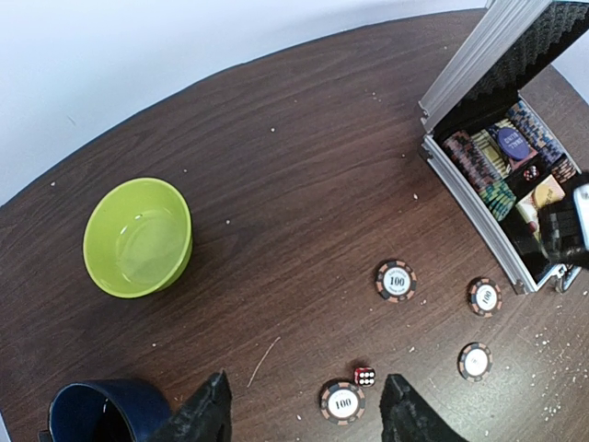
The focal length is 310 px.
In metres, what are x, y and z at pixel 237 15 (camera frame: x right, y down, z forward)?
(-0.083, -0.275, 0.327)

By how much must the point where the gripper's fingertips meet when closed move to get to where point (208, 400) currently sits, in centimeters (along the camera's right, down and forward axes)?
(-2.7, -0.6, -1.9)

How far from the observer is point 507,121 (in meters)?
0.336

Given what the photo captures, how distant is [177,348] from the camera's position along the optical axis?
263mm

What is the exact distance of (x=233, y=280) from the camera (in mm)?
288

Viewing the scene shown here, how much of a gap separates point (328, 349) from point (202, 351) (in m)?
0.116

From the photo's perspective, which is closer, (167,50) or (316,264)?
(316,264)

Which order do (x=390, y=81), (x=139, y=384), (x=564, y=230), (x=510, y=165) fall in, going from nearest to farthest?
1. (x=564, y=230)
2. (x=139, y=384)
3. (x=510, y=165)
4. (x=390, y=81)

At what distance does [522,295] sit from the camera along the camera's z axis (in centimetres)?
28.2

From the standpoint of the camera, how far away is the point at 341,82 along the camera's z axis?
1.243 ft

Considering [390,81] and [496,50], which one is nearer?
[496,50]

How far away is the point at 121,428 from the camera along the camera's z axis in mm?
225

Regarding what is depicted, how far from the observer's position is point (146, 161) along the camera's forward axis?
1.095ft

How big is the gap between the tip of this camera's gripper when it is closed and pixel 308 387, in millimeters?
183

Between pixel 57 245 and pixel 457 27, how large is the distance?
73.4 centimetres

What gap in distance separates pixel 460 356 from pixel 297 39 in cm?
46.6

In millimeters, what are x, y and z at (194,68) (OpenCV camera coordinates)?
(-146, -218, 363)

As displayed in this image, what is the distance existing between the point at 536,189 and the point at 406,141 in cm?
17.2

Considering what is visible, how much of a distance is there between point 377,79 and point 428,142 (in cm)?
13.4

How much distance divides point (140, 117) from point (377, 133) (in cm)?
30.9

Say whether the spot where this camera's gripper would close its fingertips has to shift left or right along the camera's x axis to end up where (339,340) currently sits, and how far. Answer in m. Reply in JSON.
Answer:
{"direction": "right", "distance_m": 0.032}

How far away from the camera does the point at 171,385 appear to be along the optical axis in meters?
0.250

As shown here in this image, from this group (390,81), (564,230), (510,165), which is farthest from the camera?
(390,81)

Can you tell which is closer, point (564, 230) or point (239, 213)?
point (564, 230)

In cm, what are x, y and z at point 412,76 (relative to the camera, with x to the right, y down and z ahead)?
(15.8, -21.9, 38.9)

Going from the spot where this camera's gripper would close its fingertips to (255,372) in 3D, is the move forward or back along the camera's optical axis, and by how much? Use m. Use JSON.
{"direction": "forward", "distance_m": 0.165}

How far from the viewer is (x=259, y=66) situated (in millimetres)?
390
